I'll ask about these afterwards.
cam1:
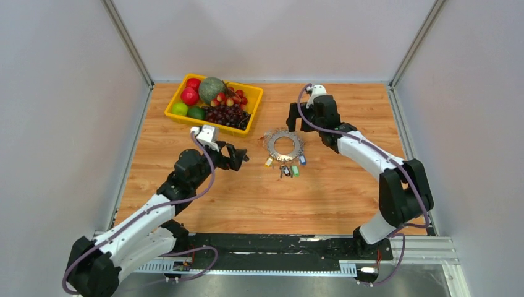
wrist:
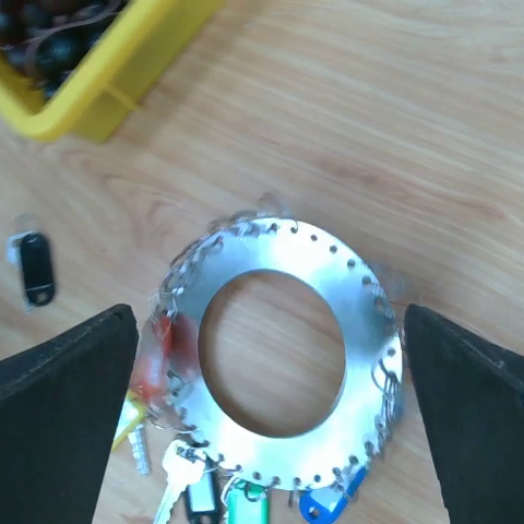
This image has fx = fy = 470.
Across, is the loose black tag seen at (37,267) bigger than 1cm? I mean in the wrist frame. yes
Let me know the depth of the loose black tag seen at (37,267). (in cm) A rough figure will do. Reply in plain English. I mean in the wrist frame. Relative to the camera, the loose black tag seen at (37,267) sits at a depth of 30cm.
